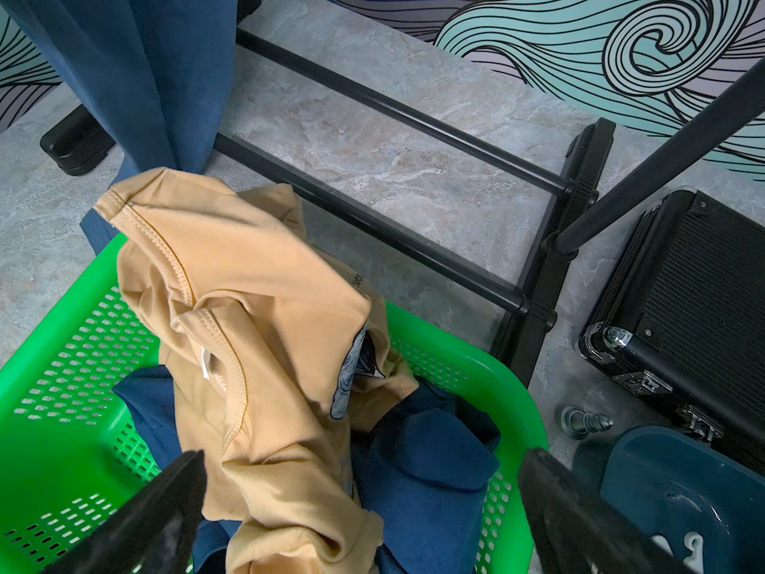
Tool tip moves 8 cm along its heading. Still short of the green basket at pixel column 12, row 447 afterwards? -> Yes.
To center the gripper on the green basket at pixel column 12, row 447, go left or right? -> Left.
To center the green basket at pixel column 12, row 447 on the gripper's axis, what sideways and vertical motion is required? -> Left 25.8 cm and down 12.1 cm.
